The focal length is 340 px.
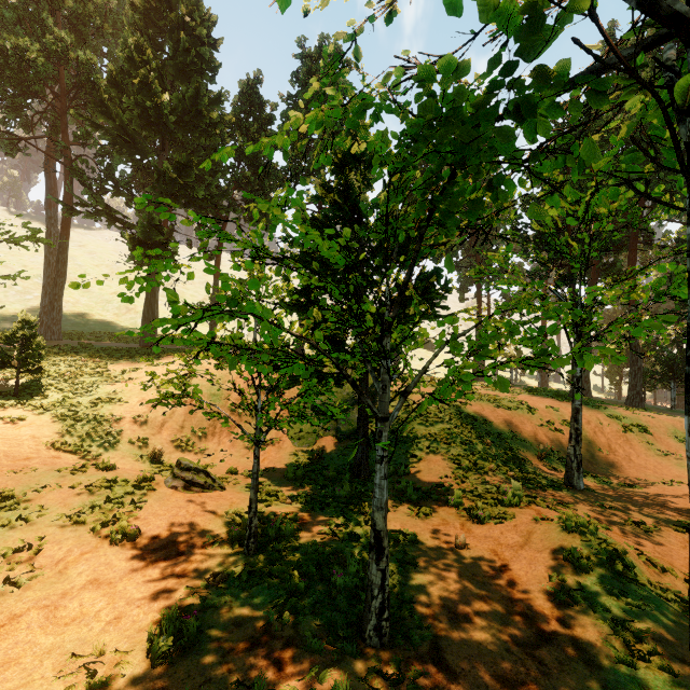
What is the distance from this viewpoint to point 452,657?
15.6 ft

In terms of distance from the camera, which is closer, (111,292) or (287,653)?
(287,653)

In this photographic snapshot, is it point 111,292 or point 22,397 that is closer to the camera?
point 22,397

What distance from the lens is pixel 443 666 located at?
15.1 feet

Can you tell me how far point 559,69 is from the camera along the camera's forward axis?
122 inches

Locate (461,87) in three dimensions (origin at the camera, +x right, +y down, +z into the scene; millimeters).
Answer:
(941, -2069, 2775)

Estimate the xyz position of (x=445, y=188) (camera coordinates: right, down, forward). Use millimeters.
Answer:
(1065, -1658, 3646)

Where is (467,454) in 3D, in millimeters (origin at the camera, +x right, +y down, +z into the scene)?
(5137, 4594, 14484)

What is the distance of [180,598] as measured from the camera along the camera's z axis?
580cm

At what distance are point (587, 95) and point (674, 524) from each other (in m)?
13.7

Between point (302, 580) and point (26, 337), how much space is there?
17.1 metres

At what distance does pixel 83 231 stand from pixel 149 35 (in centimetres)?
6329

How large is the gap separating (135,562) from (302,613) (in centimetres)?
369

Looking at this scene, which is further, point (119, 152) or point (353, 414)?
point (119, 152)

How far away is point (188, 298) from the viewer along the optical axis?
53344 mm

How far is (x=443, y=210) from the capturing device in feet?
13.0

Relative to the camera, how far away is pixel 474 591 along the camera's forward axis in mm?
6301

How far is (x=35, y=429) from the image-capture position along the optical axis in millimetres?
12680

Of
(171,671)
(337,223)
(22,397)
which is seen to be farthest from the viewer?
(22,397)

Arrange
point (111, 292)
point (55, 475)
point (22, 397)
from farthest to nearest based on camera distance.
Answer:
point (111, 292) → point (22, 397) → point (55, 475)

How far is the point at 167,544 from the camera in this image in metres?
7.44

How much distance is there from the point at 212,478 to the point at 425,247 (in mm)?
9171

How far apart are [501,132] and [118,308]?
4781cm
